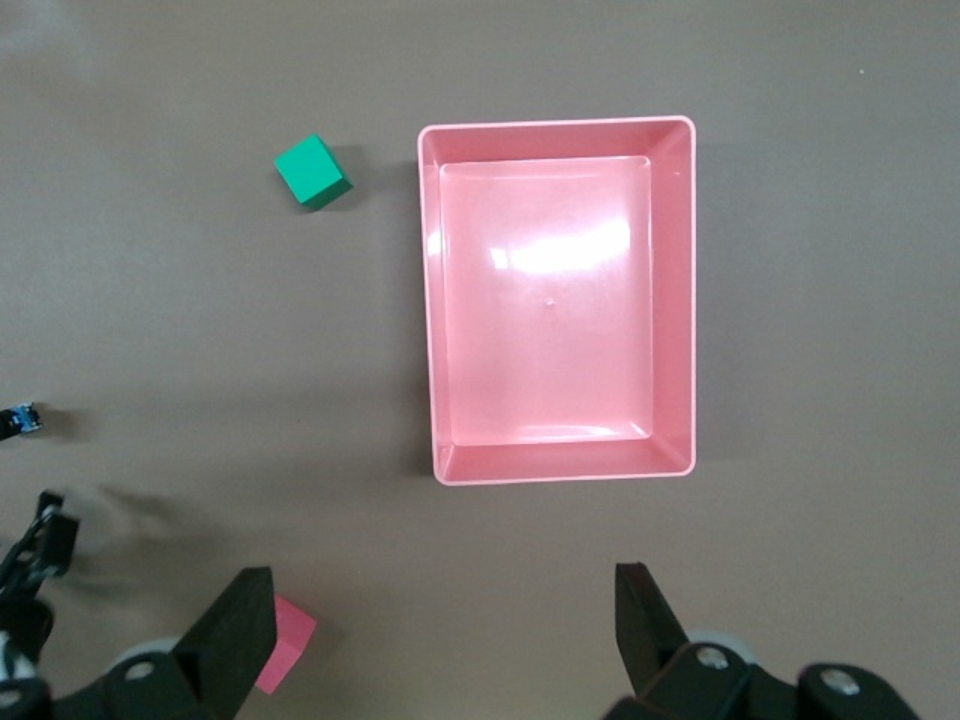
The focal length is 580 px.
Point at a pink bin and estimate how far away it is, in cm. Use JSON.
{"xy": [561, 224], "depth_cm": 60.2}
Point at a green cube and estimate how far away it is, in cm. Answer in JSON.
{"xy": [308, 165], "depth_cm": 55.3}
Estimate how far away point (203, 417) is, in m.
0.631
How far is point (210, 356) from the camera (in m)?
0.623
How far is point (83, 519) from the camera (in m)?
0.647
